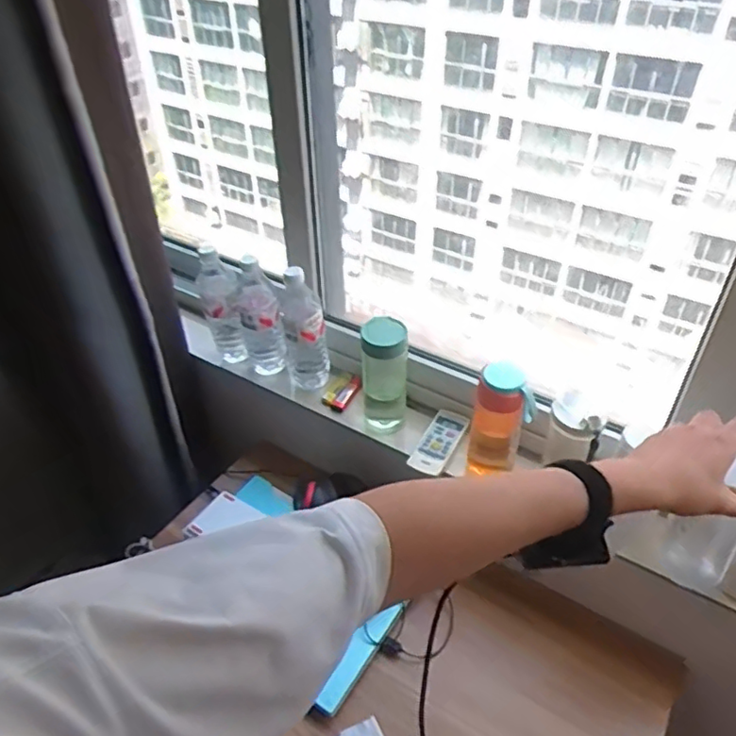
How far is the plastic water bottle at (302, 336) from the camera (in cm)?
102.4
